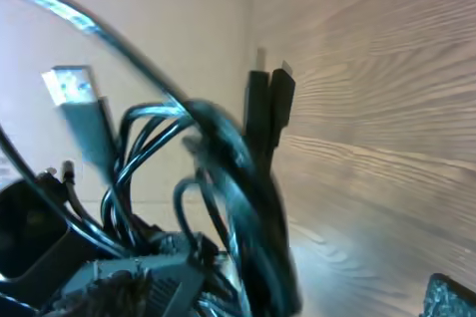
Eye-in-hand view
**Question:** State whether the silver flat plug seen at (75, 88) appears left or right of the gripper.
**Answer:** Left, as far as I can tell.

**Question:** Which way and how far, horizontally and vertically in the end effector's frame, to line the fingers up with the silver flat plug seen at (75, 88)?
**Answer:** It's 7.3 cm to the left and 5.1 cm up.

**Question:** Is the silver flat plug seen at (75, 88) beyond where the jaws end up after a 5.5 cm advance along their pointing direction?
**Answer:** no

